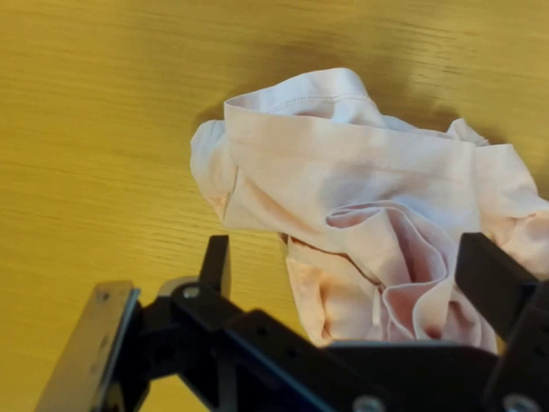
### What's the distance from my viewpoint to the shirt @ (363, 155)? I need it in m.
0.253 meters

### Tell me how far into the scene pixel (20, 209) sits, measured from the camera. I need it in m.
0.350 meters

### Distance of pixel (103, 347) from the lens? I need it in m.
0.090 meters

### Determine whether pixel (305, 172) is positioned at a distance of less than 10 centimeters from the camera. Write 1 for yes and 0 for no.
0

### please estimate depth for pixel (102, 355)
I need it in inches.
3.4 inches

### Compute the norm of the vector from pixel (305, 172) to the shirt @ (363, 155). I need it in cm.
3.7 centimeters

